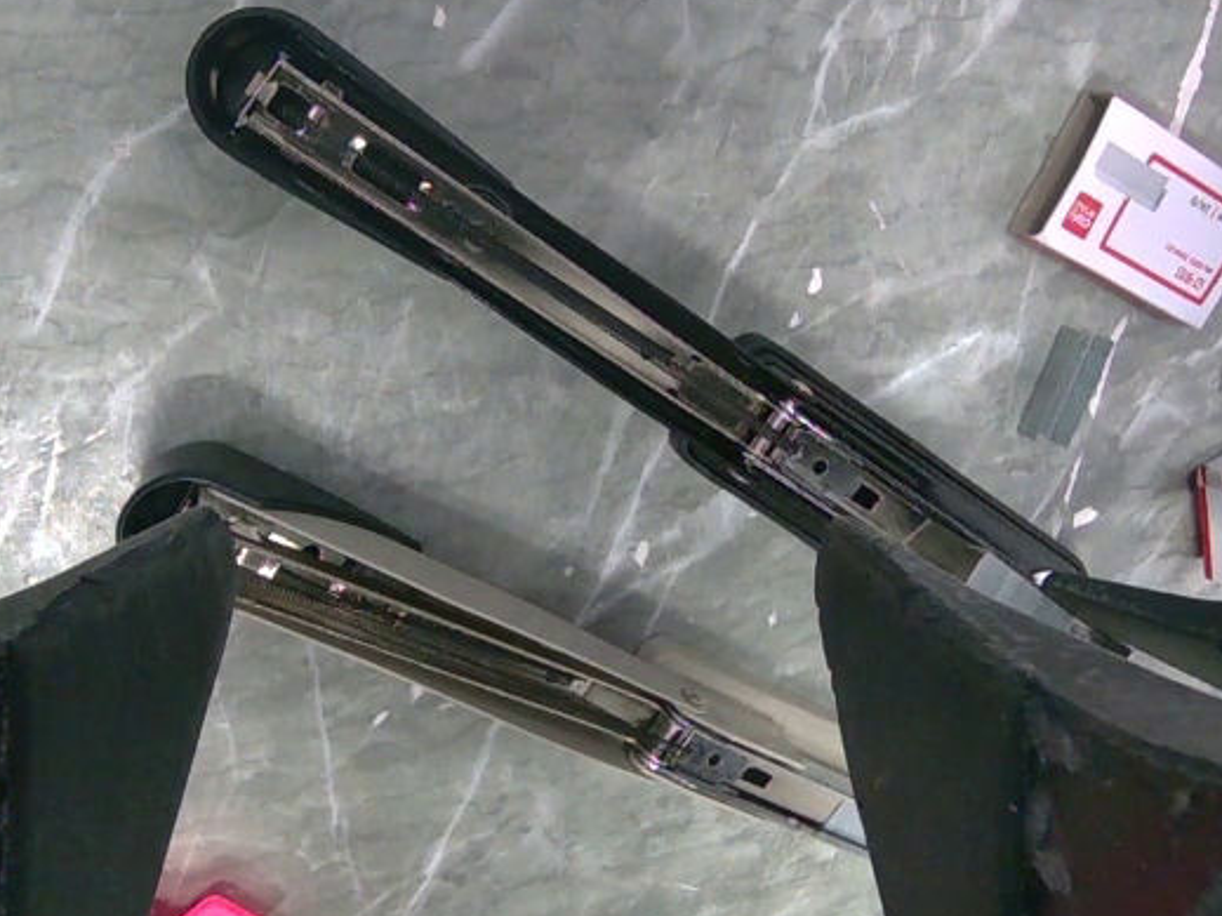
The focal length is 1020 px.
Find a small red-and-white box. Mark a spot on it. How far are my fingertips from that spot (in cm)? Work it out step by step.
Where the fingertips would meet: at (520, 526), depth: about 14.9 cm
Small red-and-white box: at (1136, 210), depth: about 26.0 cm
Ahead = object depth - fingertip depth = 26.0 - 14.9 = 11.1 cm
Right of the fingertips: about 15.4 cm
Down from the fingertips: about -6.8 cm
Straight-line distance = sqrt(ahead^2 + right^2 + down^2) = sqrt(11.1^2 + 15.4^2 + (-6.8)^2) = 20.2 cm
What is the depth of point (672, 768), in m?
0.262
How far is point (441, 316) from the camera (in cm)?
23.0
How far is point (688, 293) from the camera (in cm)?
24.5
